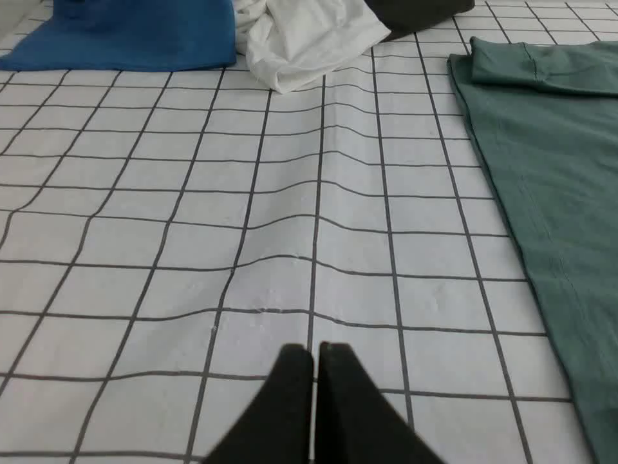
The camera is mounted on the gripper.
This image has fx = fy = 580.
Operator: Compare the surface at x=20, y=84 with the surface at x=121, y=388: which one is closer to the camera?
Robot: surface at x=121, y=388
Operator: I need to know if the surface at x=53, y=60 is closer than 75 centimetres to the camera. True or false?
Robot: true
Operator: How much greater is the camera distance to the surface at x=62, y=75 than to the surface at x=252, y=162? (Unit: centimeters) No need to be exact. Number only.
Robot: 11
Operator: Need depth of the surface at x=326, y=372 from the camera. (Unit: centimeters) No need to be exact. Number only.
Robot: 10
Operator: The surface at x=20, y=84 and the surface at x=252, y=162: distance? (Unit: centimeters) No need to be exact. Number only.
Robot: 25
Operator: How far is the surface at x=121, y=388 to the surface at x=62, y=75? (Unit: centimeters) No need to be exact. Number only.
Robot: 38
Operator: Work out how far the surface at x=525, y=113 is from the camera's viewpoint. (Unit: centimeters) No need to be exact. Number only.
Robot: 47
